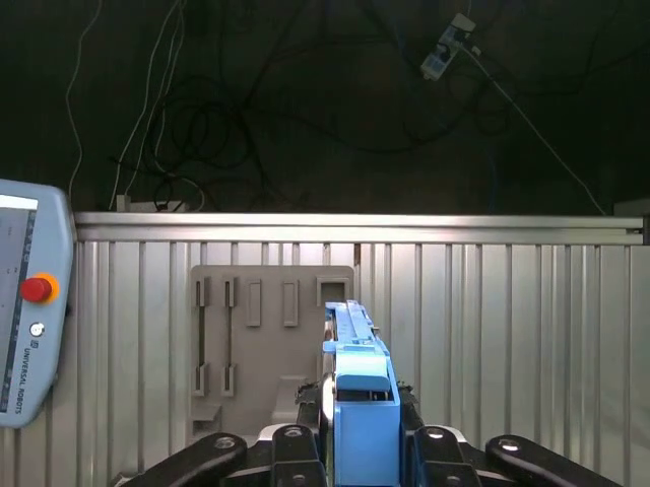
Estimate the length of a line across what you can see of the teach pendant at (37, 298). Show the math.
Physical size ≈ 27.6 cm
Edge pixels: (37, 185), (37, 412)
Apparent size = 412 − 185 = 227 px
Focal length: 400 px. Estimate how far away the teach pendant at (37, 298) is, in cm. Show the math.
Depth = focal length × physical size / apparent size = 400 × 27.6 / 227 = 48.6 cm
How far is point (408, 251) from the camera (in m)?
0.52
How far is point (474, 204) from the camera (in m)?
1.36
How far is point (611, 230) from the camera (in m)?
0.53
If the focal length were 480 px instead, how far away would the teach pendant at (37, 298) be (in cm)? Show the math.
Depth = focal length × physical size / apparent size = 480 × 27.6 / 227 = 58.4 cm
